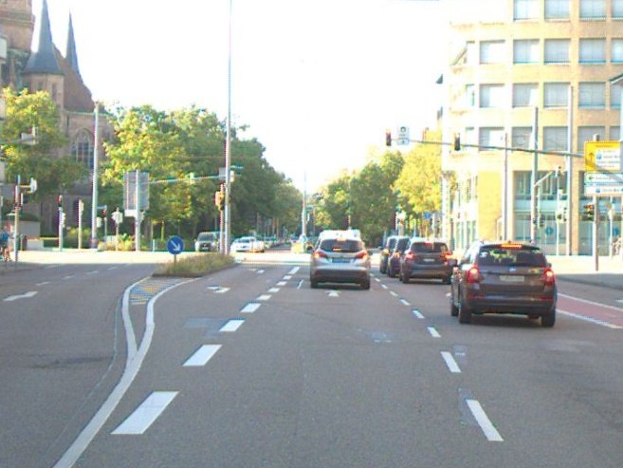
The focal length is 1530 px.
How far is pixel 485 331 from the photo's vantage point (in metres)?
24.9

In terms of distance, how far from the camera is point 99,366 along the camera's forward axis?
58.7ft

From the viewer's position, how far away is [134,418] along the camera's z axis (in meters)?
13.1

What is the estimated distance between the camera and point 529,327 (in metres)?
26.1

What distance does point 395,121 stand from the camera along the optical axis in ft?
242
